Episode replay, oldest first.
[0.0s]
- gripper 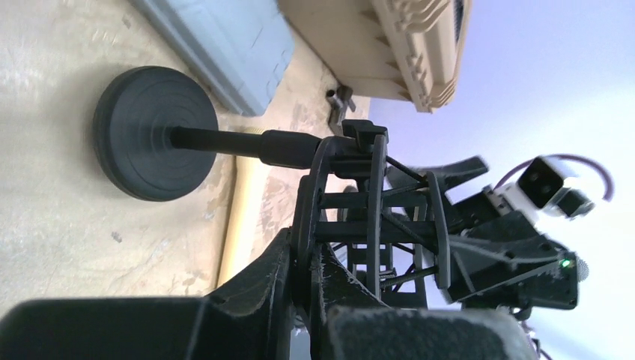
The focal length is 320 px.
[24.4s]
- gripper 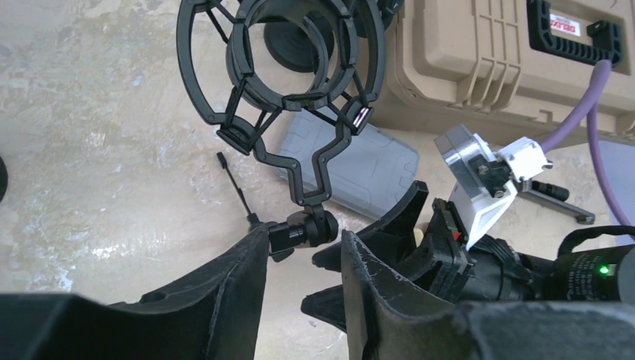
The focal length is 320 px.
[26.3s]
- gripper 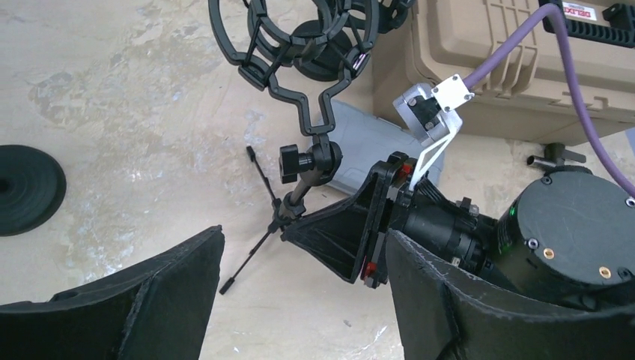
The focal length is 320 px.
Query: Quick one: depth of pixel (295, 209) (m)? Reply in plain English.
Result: 0.312 metres or so.
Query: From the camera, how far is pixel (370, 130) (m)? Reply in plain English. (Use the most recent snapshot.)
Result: Pixel (370, 130) sits about 0.463 metres away.
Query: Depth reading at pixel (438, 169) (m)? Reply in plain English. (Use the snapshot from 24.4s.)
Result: I'd say 0.546 metres.
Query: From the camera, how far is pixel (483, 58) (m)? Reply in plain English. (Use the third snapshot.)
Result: Around 0.336 metres.
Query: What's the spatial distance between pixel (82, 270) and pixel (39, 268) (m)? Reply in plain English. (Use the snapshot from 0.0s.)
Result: 0.031 metres or so.
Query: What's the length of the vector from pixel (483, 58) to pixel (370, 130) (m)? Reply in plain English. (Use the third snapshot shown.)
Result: 0.172 metres or so.
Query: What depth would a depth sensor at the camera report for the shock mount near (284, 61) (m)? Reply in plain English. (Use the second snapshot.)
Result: The shock mount near (284, 61) sits about 0.476 metres away.
